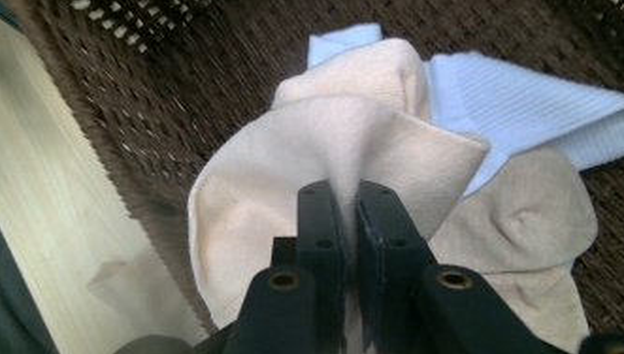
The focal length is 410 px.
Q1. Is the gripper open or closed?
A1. Closed, pinching fabric

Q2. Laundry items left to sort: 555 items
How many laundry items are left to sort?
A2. There are 555 items left to sort.

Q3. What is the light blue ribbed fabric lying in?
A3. A dark brown woven basket

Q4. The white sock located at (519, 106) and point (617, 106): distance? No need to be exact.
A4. 2 inches

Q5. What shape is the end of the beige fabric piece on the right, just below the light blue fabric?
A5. Its end is rounded.

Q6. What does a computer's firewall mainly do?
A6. Filters network traffic

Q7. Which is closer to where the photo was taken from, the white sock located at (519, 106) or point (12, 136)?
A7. The white sock located at (519, 106)

